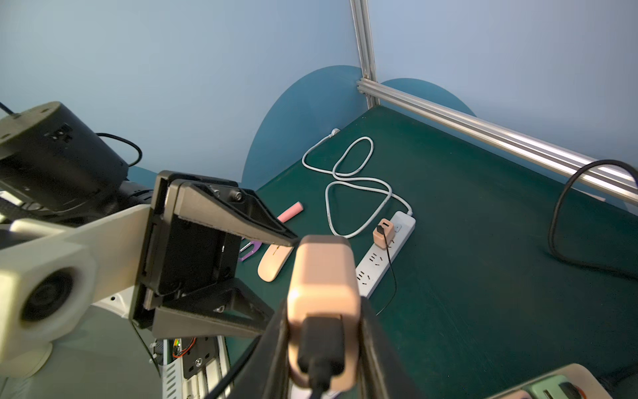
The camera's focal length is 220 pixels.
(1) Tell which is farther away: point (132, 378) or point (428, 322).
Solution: Point (132, 378)
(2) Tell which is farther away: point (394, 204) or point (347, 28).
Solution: Point (347, 28)
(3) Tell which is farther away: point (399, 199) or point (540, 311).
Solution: Point (399, 199)
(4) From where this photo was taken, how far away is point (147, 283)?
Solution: About 14.8 centimeters
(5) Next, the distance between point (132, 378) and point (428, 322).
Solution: About 61.2 centimeters
